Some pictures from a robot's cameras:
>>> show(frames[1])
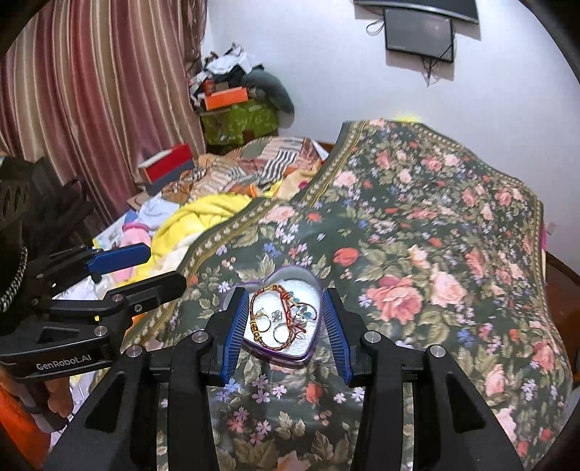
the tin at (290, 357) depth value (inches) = 6.6
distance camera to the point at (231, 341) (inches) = 2.9
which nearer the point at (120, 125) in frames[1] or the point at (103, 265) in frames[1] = point at (103, 265) in frames[1]
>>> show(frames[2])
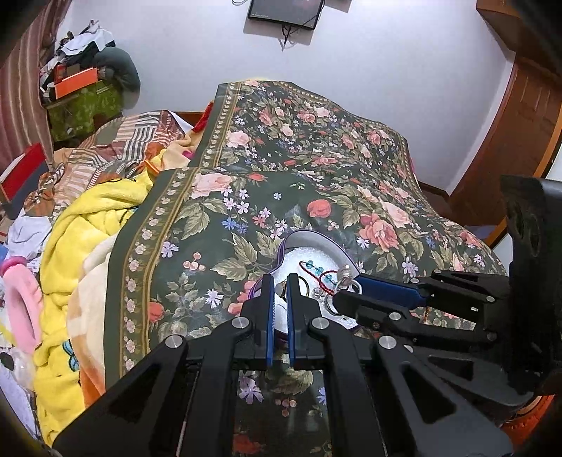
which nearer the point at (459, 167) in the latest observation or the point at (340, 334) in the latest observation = point at (340, 334) in the latest observation
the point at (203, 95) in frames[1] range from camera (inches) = 50.3
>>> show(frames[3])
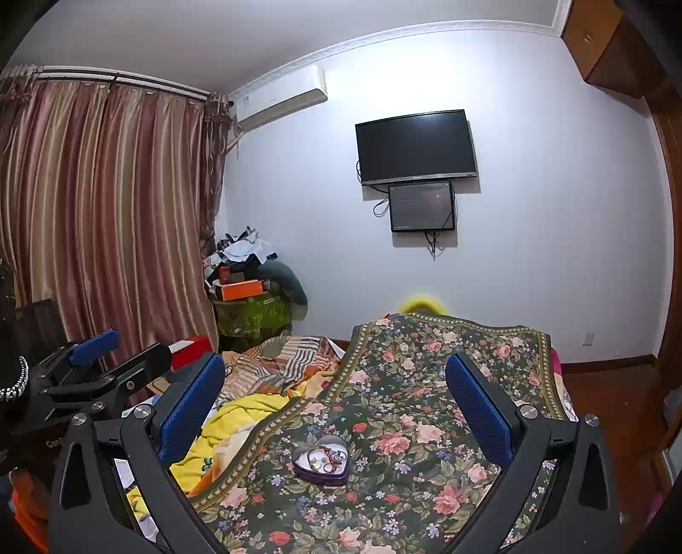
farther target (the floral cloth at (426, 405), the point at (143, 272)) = point at (143, 272)
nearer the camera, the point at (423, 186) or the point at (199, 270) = point at (423, 186)
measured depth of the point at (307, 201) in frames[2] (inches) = 9.4
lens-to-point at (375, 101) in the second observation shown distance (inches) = 48.6
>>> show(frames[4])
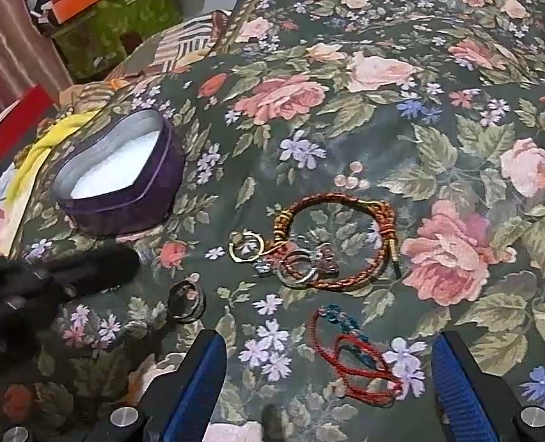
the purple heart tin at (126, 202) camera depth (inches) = 8.8
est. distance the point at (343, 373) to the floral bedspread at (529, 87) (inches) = 8.5
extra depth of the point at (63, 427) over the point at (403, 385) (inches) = 0.8
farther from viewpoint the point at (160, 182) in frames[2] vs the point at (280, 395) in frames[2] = point at (160, 182) in frames[2]
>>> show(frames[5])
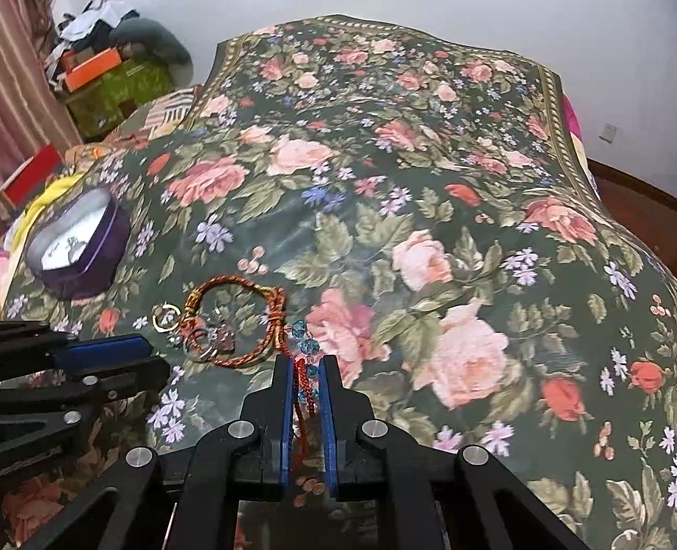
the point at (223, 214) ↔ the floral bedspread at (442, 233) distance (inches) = 5.3
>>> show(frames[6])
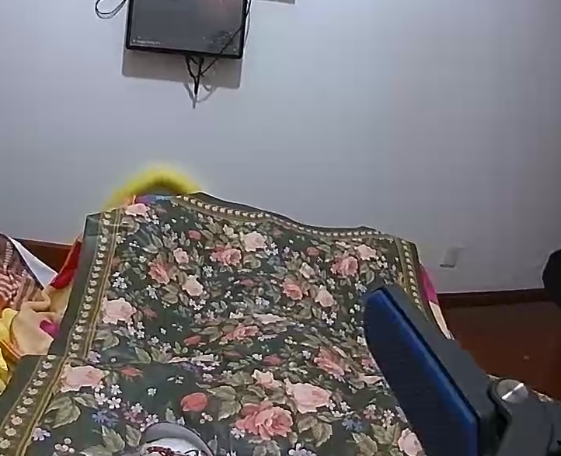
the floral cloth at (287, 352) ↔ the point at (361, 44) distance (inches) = 51.2
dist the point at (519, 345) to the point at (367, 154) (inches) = 42.7
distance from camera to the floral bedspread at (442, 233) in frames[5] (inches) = 7.2
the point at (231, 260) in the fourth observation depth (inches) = 8.3
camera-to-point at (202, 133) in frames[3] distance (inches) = 72.7
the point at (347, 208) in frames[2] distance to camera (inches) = 9.5
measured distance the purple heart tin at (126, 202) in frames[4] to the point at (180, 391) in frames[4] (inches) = 6.5
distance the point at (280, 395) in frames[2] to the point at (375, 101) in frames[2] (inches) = 64.4
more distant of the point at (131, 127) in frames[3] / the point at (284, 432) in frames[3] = point at (131, 127) in frames[3]
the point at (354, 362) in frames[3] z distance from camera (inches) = 31.4
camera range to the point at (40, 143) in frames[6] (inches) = 59.8
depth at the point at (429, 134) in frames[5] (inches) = 13.9
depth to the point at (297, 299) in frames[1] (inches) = 8.4
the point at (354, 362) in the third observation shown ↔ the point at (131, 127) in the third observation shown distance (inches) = 83.6
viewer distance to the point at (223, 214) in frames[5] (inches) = 7.7
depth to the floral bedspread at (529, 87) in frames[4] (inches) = 8.3
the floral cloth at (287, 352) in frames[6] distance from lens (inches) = 25.8
